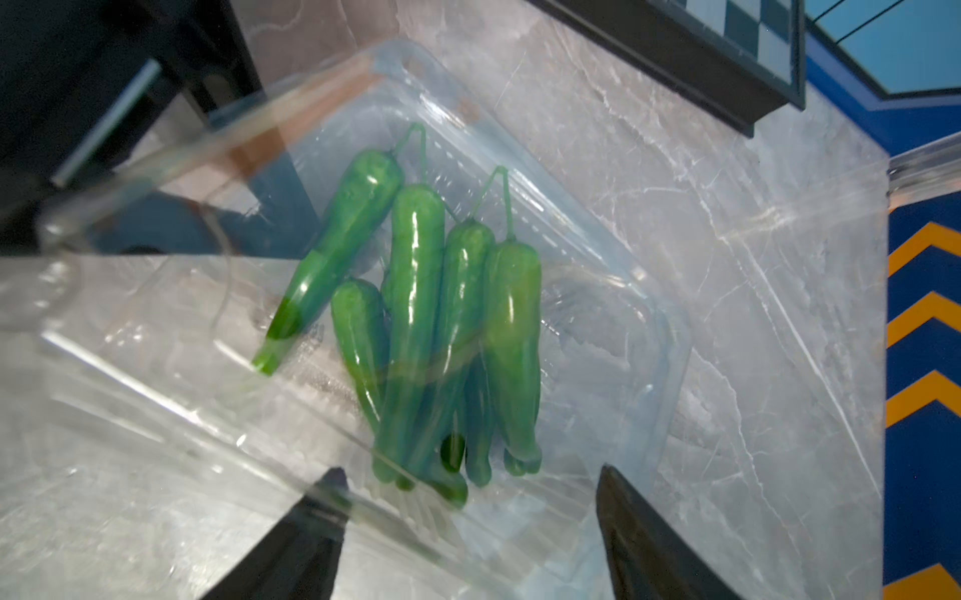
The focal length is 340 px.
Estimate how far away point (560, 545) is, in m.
0.185
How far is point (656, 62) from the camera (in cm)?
26.0
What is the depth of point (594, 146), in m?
0.237
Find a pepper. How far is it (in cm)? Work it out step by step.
Pixel: (372, 180)
Opposite edges: (269, 375), (387, 152)
Size in pixels = √((387 - 269)² + (375 - 152)²) = 252 px
Real size ≈ 10.7 cm
Distance from the camera = focal length × real size / size in pixels = 340 × 10.7 / 252 = 14.4 cm
